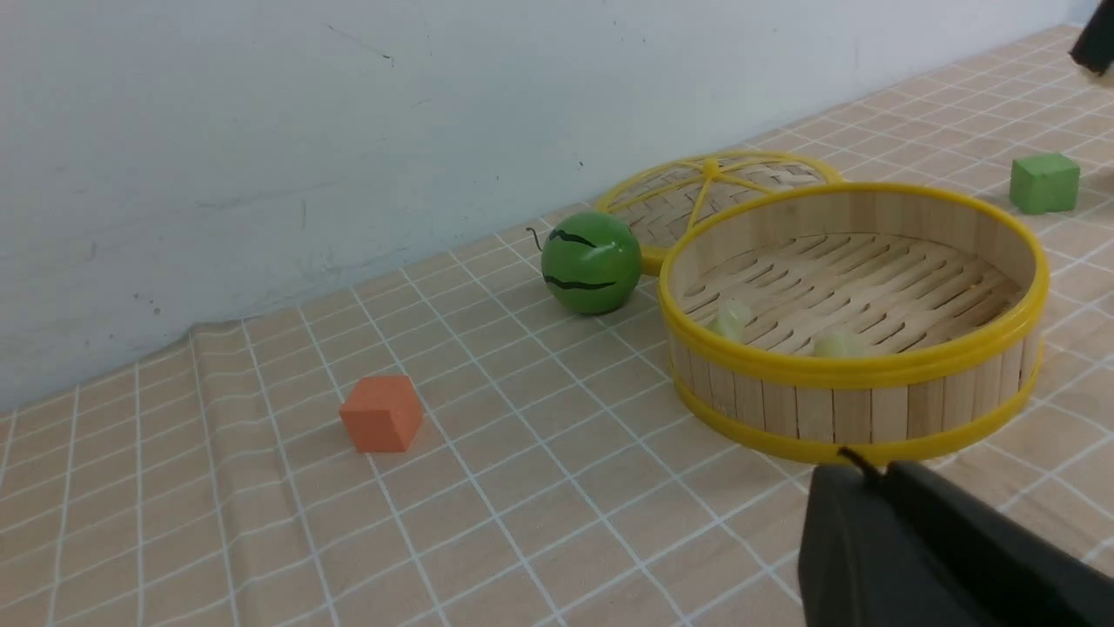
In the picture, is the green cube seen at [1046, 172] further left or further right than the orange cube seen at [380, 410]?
right
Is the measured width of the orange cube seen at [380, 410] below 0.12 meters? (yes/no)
Yes.
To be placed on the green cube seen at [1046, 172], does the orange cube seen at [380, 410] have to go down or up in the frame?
up
